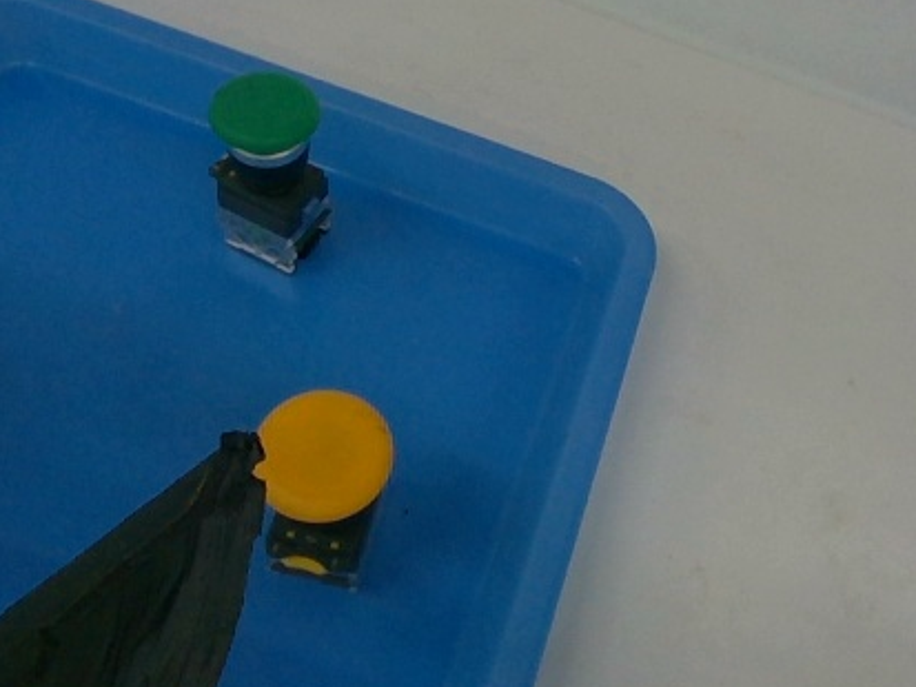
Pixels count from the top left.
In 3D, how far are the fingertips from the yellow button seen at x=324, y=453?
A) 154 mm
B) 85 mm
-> A
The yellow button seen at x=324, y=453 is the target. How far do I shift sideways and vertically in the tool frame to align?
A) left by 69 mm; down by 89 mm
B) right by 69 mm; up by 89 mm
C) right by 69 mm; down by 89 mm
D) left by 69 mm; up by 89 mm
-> A
